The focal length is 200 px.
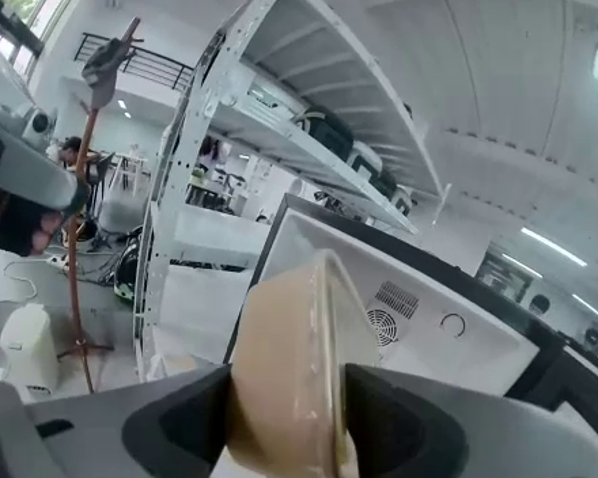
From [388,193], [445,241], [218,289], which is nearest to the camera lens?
[218,289]

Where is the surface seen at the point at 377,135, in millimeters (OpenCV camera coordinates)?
(496, -672, 1228)

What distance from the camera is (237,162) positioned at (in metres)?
5.679

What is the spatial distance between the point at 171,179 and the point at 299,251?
35.4 cm

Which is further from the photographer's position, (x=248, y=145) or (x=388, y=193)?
(x=388, y=193)

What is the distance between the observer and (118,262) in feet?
3.358

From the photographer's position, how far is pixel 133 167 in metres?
3.572

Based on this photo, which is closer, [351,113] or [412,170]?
[351,113]

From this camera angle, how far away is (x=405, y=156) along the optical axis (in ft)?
4.276

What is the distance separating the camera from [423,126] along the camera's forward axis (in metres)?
1.926

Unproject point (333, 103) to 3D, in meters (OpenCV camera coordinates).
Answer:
(0.202, -0.787, 1.099)

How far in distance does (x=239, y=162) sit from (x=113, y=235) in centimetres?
454.4

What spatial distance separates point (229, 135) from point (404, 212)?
147.6 cm

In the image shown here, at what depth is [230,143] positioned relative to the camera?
1026 mm

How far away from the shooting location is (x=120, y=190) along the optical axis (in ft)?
11.304

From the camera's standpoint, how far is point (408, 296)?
382 millimetres

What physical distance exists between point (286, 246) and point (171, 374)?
42.5 centimetres

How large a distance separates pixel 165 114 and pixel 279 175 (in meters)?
3.335

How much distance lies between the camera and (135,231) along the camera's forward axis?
1.259 m

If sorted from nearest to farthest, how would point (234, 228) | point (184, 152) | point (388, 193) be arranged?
point (184, 152)
point (234, 228)
point (388, 193)

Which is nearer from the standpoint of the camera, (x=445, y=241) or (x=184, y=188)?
(x=184, y=188)

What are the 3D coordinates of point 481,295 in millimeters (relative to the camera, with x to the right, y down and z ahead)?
(185, 51, 163)

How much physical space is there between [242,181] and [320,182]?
4.786 m
